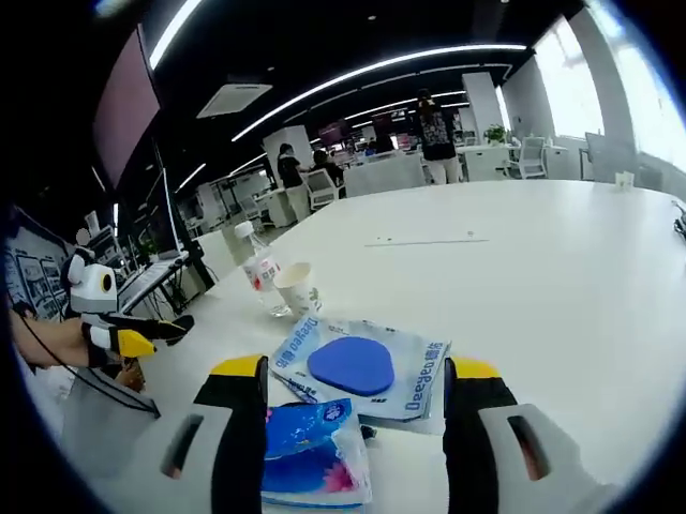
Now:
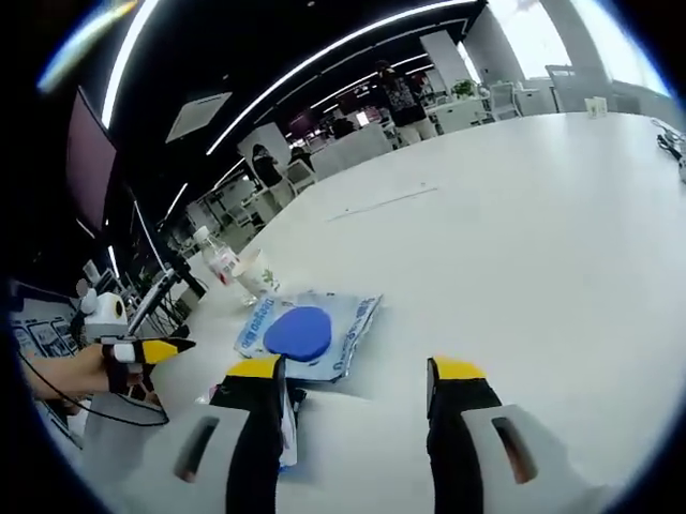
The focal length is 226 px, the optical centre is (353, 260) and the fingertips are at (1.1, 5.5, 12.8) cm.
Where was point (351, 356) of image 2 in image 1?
[429, 399]
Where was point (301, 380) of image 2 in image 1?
[367, 417]
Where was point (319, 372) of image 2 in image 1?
[388, 409]
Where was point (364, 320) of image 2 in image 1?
[438, 364]
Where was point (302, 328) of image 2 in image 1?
[361, 360]
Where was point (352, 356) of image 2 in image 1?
[429, 398]
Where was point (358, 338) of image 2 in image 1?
[434, 382]
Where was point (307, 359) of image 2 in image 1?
[368, 394]
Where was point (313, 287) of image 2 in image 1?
[366, 317]
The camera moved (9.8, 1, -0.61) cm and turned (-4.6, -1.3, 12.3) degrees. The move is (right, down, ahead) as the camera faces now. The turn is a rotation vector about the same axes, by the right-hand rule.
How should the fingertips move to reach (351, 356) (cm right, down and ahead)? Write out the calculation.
Same point in image 1: (429, 399)
Lens distortion: too large to triangulate
Depth by eye ≈ 17.9 cm
Right of the camera ≈ -0.2 cm
Down from the camera ≈ 8.1 cm
Offset = (right, down, depth) - fingertips = (-0.2, 8.1, 17.9) - (1.1, 5.5, 12.8) = (-1.3, 2.6, 5.1) cm
Between the fingers? no
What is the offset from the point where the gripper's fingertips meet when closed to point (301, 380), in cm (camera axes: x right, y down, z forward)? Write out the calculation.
Same point in image 1: (367, 417)
Lens distortion: too large to triangulate
Depth by eye ≈ 19.9 cm
Right of the camera ≈ -5.2 cm
Down from the camera ≈ 12.0 cm
Offset = (right, down, depth) - fingertips = (-5.2, 12.0, 19.9) - (1.1, 5.5, 12.8) = (-6.3, 6.5, 7.1) cm
Between the fingers? no
